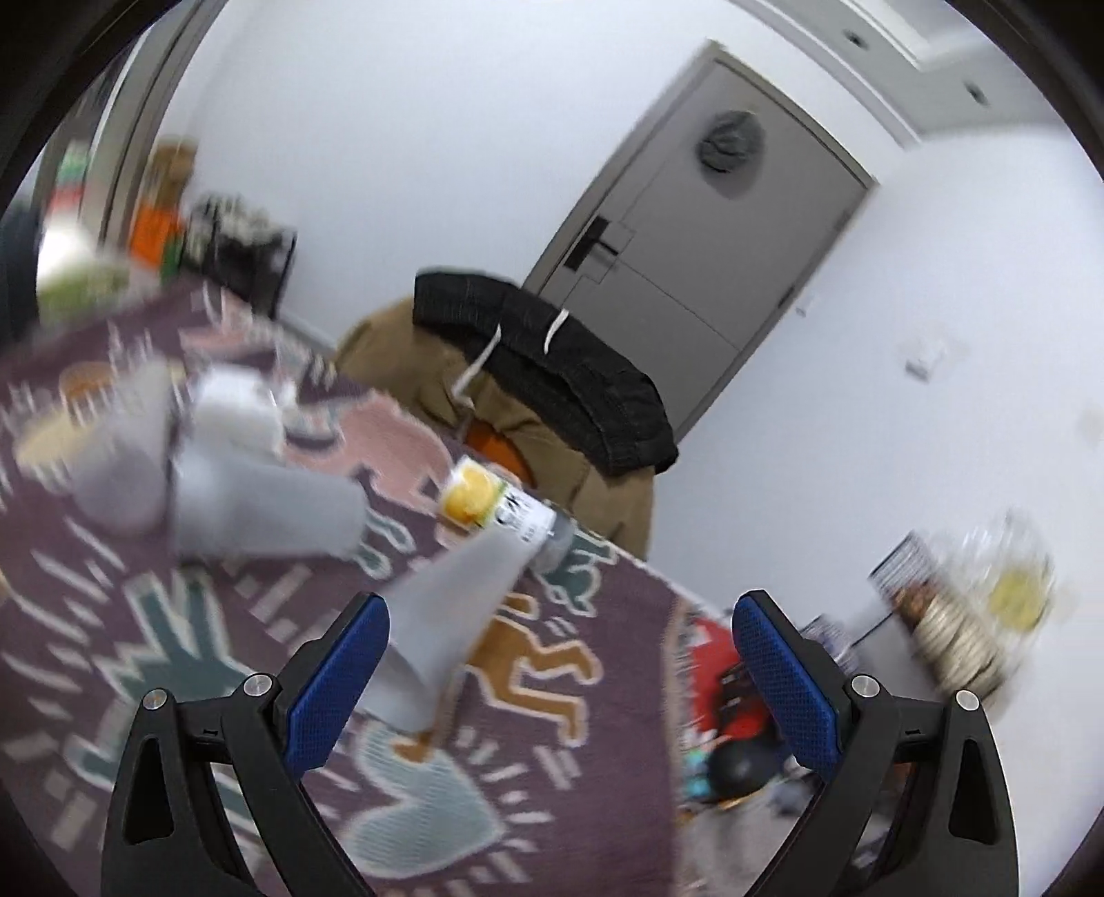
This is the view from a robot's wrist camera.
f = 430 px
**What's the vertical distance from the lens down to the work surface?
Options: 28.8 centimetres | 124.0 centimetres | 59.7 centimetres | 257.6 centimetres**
28.8 centimetres

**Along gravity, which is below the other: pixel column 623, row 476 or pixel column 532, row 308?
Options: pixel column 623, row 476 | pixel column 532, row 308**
pixel column 623, row 476

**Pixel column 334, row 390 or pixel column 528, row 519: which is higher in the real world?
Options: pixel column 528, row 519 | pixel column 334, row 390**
pixel column 528, row 519

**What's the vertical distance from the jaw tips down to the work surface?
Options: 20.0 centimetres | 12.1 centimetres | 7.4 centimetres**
20.0 centimetres

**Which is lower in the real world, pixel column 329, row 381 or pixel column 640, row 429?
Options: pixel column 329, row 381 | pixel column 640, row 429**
pixel column 329, row 381

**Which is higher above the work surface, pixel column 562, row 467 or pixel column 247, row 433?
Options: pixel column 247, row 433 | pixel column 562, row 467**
pixel column 247, row 433

